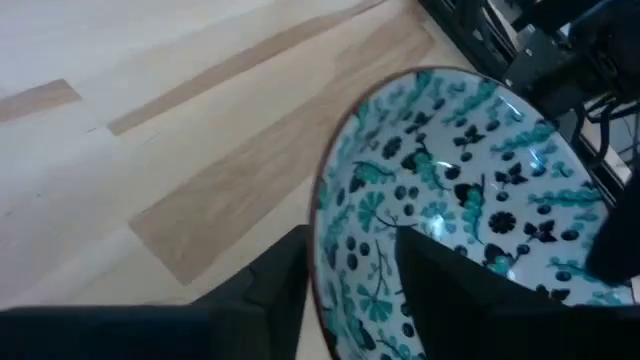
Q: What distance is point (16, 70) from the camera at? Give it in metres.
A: 0.168
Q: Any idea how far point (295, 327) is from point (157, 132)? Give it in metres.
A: 0.155
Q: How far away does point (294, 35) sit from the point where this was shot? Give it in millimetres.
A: 269
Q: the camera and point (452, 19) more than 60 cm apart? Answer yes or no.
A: No
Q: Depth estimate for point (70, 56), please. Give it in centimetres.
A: 18.2
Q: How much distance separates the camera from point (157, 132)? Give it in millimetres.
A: 190
